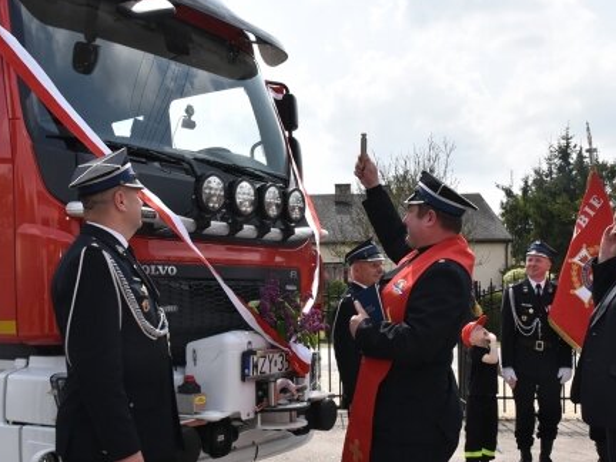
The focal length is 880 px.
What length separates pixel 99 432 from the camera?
2856mm

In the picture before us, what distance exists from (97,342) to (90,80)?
5.51 feet

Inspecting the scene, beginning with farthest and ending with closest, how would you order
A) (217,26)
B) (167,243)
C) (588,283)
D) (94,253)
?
(588,283)
(217,26)
(167,243)
(94,253)

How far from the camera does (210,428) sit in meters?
3.88

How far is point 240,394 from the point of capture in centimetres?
401

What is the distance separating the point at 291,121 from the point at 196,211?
1.73 metres

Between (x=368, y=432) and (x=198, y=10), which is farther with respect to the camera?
(x=198, y=10)

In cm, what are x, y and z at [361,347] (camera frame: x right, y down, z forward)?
(21, 46, 351)

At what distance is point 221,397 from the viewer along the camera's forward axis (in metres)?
3.96

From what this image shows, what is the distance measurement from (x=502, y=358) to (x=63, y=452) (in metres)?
4.99

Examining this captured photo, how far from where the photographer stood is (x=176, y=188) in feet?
13.9

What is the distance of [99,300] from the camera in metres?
2.91

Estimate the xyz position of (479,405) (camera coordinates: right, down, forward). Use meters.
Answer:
(1.39, 1.41, 7.12)

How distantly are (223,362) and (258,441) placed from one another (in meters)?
0.65

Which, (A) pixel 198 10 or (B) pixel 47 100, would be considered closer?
(B) pixel 47 100

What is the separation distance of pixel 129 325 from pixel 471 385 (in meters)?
4.71

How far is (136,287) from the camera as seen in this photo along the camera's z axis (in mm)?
3102

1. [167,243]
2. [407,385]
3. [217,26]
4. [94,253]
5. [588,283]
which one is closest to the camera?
[94,253]

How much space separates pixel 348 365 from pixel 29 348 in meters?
2.34

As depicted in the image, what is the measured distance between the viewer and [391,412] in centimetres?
350

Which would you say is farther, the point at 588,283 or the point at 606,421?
the point at 588,283

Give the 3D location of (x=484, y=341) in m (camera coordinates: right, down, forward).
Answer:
(1.29, 0.81, 6.48)

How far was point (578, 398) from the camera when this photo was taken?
4477 millimetres
